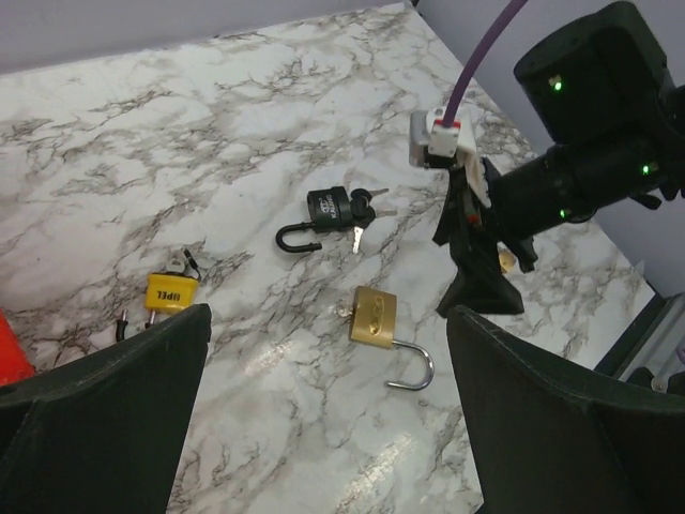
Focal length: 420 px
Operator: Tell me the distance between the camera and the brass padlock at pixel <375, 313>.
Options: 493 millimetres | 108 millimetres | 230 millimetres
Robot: 493 millimetres
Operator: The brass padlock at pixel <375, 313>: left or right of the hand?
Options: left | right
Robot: right
